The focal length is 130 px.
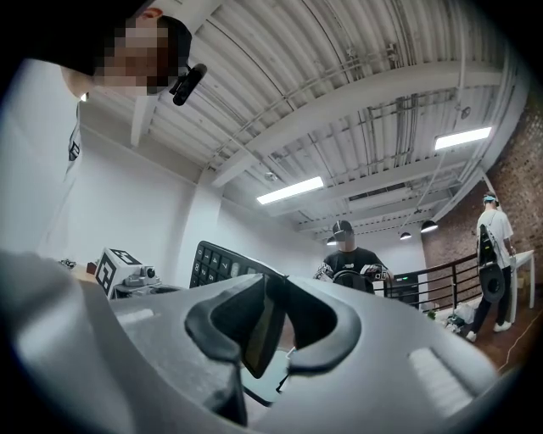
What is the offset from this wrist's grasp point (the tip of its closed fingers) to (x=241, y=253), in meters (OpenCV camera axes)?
(-0.776, 0.854, 2.720)

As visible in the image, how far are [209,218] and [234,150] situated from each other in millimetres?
1276

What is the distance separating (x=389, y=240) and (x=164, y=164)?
7.178 m

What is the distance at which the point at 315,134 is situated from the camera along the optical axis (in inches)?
64.45

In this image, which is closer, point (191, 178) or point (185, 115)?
point (185, 115)

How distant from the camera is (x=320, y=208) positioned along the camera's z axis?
380.3cm

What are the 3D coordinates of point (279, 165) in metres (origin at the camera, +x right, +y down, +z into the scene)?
(0.078, -0.879, 2.243)

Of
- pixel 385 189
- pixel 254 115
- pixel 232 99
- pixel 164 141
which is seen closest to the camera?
pixel 232 99

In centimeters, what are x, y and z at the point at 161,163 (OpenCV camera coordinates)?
(-200.0, -89.3, 172.3)

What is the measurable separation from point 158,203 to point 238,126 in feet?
5.892

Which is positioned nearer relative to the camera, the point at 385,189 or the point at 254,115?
the point at 254,115

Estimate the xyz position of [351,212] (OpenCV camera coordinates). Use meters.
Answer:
(2.526, -0.049, 3.866)

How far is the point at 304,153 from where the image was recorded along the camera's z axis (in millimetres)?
1986

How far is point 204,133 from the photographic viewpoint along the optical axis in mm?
1648

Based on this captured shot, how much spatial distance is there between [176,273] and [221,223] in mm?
1308

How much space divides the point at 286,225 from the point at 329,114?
3581mm

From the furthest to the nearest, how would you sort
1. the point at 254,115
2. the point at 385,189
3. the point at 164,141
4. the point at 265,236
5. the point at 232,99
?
the point at 265,236, the point at 385,189, the point at 164,141, the point at 254,115, the point at 232,99

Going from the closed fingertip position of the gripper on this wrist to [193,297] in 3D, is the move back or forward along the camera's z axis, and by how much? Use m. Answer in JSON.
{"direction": "back", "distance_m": 0.044}

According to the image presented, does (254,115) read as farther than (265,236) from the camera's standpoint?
No

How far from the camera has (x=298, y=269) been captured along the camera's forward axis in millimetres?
4311

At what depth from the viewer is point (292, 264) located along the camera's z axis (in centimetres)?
412.6

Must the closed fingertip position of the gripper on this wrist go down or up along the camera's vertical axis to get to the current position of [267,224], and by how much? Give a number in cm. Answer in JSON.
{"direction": "down", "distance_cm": 24.8}

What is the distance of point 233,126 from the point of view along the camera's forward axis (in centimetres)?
157.3

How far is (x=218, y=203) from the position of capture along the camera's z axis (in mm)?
2375

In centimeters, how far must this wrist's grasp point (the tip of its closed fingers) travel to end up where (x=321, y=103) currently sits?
166.1

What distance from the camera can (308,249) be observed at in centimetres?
513.4

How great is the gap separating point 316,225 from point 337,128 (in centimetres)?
349.4
